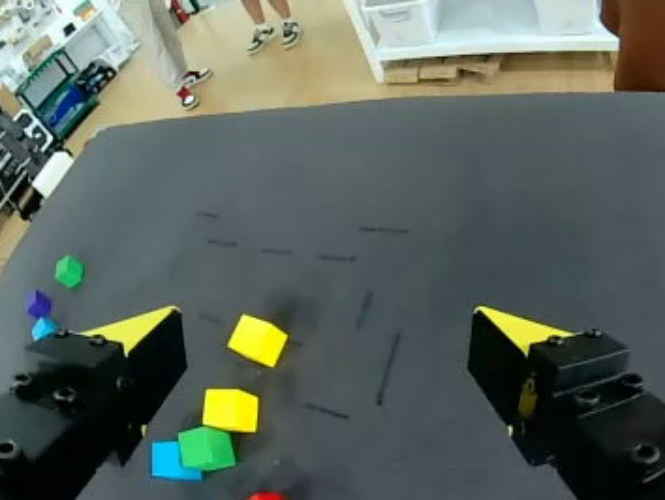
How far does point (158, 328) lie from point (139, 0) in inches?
100.60

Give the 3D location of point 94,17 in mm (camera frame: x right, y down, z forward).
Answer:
(-2821, -2530, 3415)

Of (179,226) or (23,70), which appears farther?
(23,70)

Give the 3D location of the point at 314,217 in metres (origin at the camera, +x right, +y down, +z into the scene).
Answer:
(-0.018, -0.032, 0.390)

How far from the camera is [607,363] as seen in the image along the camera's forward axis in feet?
0.218

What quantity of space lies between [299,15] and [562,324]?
2.984 meters

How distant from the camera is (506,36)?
4.262 ft

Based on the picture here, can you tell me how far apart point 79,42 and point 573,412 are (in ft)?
16.321

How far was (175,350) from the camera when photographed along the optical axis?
0.357 ft

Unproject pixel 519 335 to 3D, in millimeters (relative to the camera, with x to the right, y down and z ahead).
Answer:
(44, 22, 87)

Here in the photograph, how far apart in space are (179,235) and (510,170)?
1.226 ft

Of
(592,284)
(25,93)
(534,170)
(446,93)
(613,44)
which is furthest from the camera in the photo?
(25,93)

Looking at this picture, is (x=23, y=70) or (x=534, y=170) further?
(x=23, y=70)

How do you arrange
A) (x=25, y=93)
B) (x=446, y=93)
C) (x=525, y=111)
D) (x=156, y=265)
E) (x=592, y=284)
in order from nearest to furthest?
(x=592, y=284)
(x=525, y=111)
(x=156, y=265)
(x=446, y=93)
(x=25, y=93)

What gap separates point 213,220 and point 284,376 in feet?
0.720

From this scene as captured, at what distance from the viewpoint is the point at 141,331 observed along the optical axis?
93mm

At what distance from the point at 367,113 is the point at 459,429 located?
35.3cm

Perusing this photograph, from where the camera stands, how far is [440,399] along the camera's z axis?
253mm

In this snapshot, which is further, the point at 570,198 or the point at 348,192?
the point at 348,192

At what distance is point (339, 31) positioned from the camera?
7.210 feet

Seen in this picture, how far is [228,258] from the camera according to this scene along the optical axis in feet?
1.330

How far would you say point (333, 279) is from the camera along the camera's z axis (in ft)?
1.123

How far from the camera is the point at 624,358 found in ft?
0.220
